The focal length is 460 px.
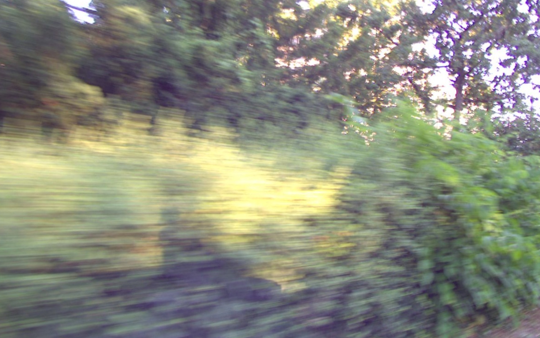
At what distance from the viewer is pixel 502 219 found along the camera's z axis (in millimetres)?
5355

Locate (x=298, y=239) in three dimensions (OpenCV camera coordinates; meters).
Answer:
(0.19, 0.45, 3.06)

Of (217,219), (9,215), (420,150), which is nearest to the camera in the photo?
(9,215)

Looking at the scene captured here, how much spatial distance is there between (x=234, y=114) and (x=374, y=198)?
3189 millimetres

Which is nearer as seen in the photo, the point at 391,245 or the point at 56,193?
the point at 56,193

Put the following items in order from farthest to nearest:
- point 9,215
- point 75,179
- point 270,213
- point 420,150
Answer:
point 420,150
point 270,213
point 75,179
point 9,215

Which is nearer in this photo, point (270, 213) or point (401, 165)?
point (270, 213)

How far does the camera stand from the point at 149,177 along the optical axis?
269cm

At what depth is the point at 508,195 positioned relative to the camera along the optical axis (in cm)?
539

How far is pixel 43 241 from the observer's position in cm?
185

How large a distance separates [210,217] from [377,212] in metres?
1.71

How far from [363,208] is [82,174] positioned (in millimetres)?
2035

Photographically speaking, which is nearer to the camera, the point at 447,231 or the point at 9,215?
the point at 9,215

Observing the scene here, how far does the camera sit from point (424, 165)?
13.6ft

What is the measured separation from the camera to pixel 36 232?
1.92 metres

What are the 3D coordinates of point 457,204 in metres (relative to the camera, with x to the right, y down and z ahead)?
(1.67, 0.31, 4.14)

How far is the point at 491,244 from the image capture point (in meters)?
4.01

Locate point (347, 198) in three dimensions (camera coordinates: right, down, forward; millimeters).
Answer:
(580, 216, 3449)

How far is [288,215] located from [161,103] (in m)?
4.31

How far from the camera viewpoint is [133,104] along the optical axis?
5.70 m

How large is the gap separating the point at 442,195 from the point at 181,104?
135 inches

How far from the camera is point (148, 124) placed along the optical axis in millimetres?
5724

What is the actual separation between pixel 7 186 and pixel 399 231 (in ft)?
10.0
